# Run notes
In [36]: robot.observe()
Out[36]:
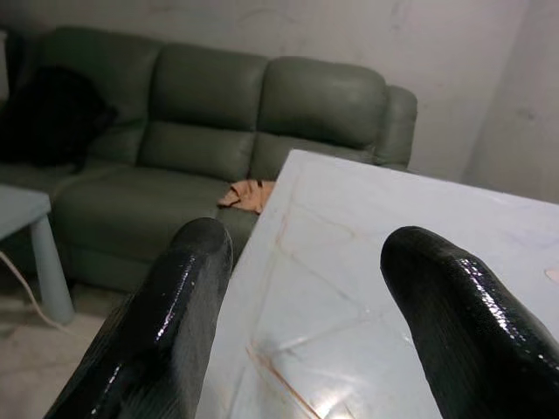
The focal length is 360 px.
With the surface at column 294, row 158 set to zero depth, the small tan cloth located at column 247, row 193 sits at 14.8 in.
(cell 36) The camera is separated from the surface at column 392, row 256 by 3.8 in.
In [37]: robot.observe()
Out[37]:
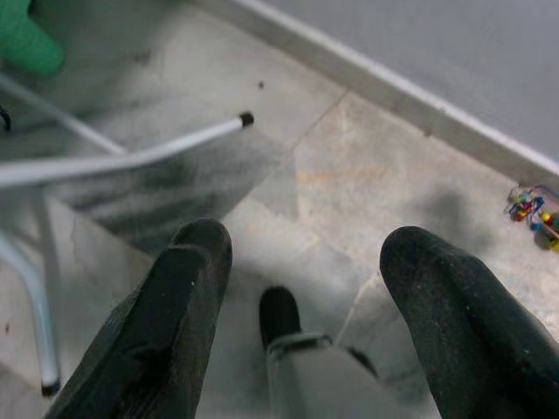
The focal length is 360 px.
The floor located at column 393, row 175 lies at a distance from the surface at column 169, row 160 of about 17.1 in.
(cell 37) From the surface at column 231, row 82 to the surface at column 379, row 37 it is 11.8 in.
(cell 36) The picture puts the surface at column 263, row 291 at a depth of 12.4 in.
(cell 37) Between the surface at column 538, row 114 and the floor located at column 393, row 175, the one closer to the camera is the surface at column 538, row 114.
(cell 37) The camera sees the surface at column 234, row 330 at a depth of 24.6 in.
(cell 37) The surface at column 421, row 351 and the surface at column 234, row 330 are 22.9 in apart.
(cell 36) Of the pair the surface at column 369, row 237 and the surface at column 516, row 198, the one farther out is the surface at column 516, row 198.
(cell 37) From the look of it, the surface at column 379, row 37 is 22.3 in from the camera.
